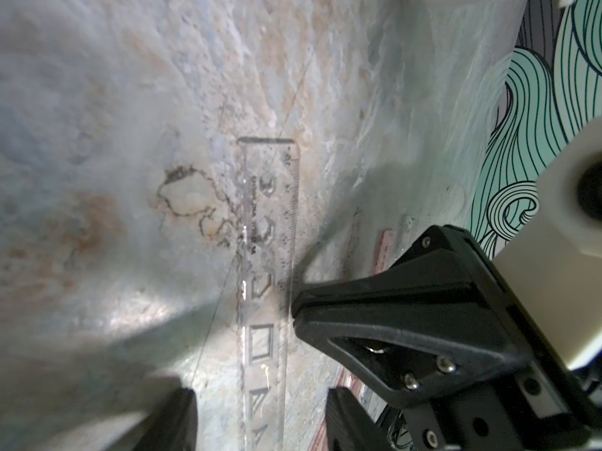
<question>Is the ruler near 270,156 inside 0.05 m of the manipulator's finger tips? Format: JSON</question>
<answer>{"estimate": false}</answer>
